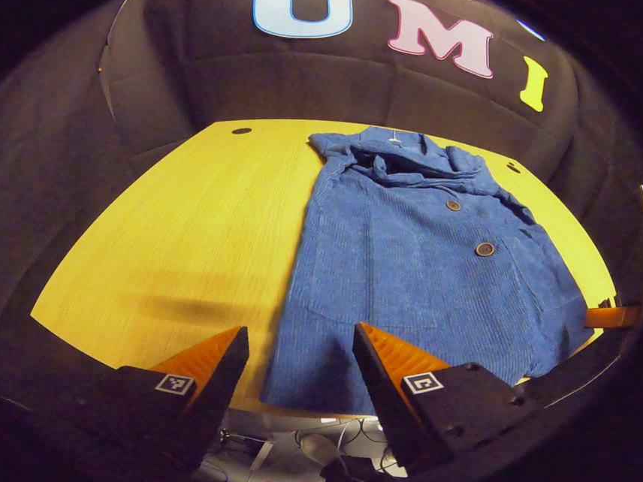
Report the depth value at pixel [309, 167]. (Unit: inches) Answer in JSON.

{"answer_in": 15.9}

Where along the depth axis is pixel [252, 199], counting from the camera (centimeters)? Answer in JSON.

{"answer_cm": 32.6}

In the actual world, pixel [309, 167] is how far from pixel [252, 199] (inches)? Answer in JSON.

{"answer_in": 5.3}

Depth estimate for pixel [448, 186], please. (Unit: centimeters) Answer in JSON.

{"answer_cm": 36.0}

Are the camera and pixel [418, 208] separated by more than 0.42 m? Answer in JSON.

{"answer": false}

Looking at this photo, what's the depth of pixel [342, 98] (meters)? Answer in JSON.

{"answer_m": 0.623}

